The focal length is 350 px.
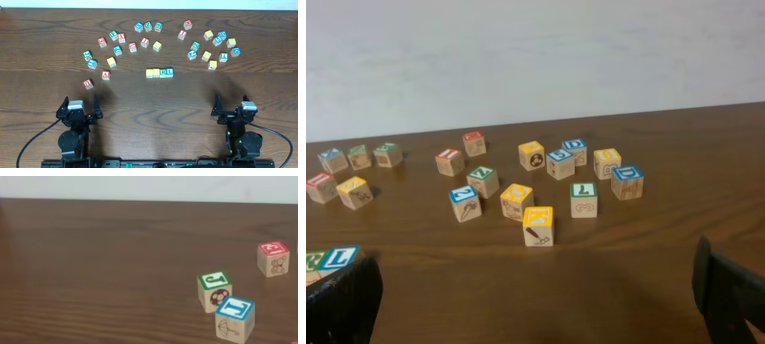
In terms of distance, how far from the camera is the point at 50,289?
0.45 m

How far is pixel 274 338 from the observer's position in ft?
1.05

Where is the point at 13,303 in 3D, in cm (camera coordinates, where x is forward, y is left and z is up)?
(43.7, 15.1, -5.0)

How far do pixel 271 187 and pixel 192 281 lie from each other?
0.856 ft

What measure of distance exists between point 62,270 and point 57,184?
0.885ft

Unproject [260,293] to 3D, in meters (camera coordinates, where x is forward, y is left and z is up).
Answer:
(0.379, -0.126, -0.038)

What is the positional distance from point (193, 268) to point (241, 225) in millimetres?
135

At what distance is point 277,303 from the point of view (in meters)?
0.36

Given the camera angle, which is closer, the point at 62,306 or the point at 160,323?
the point at 160,323

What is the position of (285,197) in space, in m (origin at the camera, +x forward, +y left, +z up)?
(0.572, -0.234, 0.107)

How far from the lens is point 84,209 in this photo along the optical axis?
25.85 inches

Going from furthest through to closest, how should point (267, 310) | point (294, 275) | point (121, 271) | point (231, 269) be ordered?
point (121, 271) > point (231, 269) > point (294, 275) > point (267, 310)

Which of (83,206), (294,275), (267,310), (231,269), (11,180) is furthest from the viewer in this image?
(11,180)

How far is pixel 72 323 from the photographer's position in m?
0.39

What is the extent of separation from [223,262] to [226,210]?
16.0 centimetres

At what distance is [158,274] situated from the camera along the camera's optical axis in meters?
0.45

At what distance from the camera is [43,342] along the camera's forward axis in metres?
0.37

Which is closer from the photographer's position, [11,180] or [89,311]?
[89,311]

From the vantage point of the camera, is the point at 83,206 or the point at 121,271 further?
the point at 83,206

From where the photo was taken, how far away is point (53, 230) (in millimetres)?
596

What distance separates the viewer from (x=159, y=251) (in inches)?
19.50

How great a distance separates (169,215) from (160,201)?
0.07 m

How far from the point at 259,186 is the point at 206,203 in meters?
0.10
